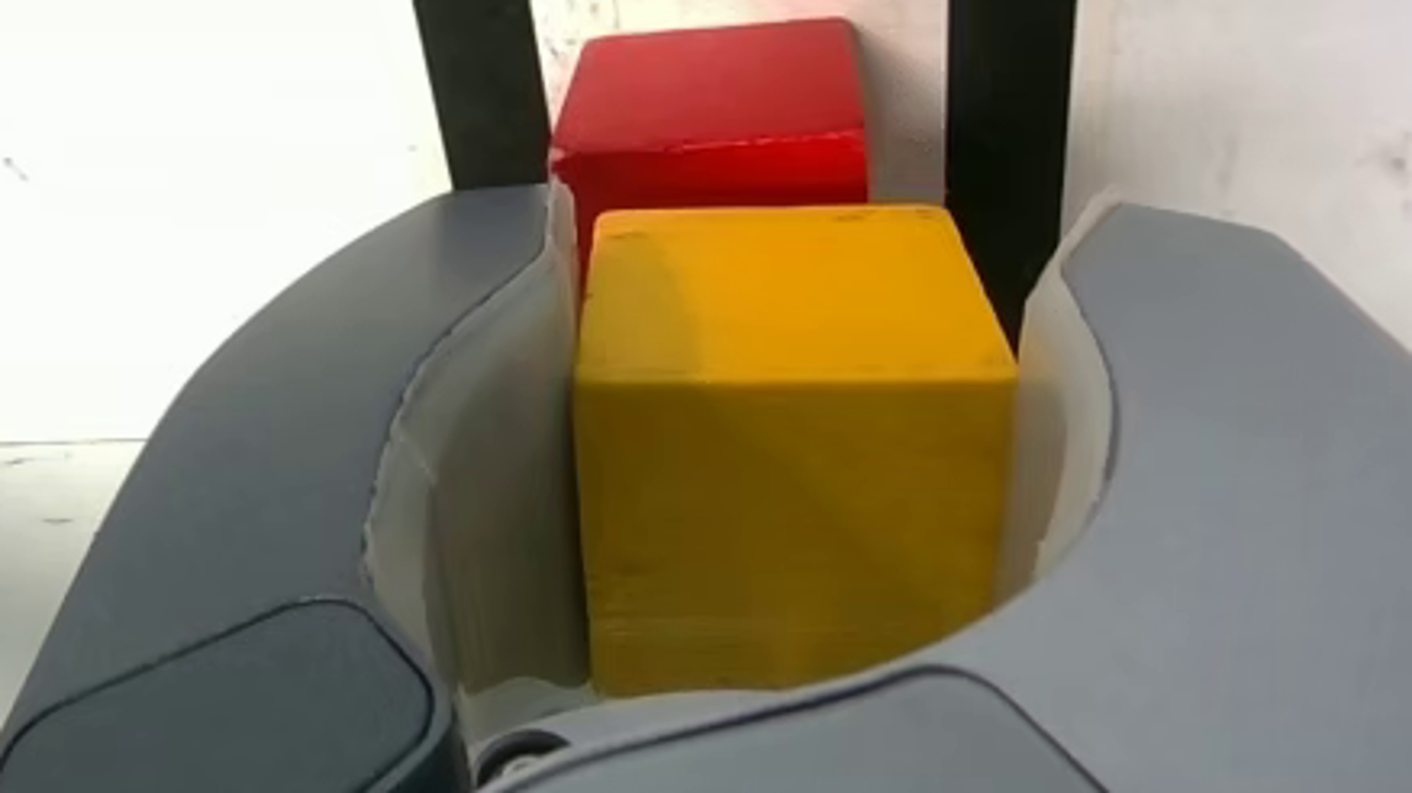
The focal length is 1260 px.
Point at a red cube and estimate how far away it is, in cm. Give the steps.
Location: (704, 117)
Edges: (551, 166), (860, 87)
Size in the image = sqrt((860 - 551)^2 + (166 - 87)^2) = 319 px
Real size ≈ 4.2 cm
Distance from the camera = focal length * real size / size in the image = 1260 * 4.2 / 319 = 16.6 cm
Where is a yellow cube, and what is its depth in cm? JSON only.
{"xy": [791, 375], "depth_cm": 11.0}
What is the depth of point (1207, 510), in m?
0.071
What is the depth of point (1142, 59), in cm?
18.5
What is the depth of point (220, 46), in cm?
20.1
